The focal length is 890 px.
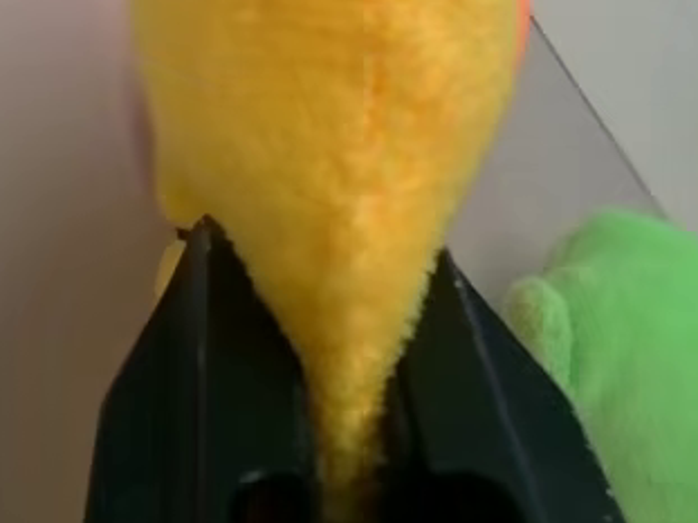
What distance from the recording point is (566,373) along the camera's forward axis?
185 mm

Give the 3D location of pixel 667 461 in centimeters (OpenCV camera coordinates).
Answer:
(5.9, 3.7, 18.0)

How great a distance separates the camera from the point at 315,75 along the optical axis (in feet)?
0.220

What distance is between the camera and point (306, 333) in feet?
0.218

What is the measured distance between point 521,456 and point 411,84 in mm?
28

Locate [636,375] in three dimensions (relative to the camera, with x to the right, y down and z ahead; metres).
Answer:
(0.056, 0.022, 0.186)

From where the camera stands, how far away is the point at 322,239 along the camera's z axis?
6.6 centimetres

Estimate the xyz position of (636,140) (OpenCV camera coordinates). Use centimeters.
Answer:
(10.9, -4.7, 35.3)

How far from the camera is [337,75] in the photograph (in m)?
0.067

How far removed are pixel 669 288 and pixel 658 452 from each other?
0.037m

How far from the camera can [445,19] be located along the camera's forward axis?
70 millimetres

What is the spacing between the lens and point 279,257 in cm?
6.8

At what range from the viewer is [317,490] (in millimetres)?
64

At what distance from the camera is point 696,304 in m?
0.198
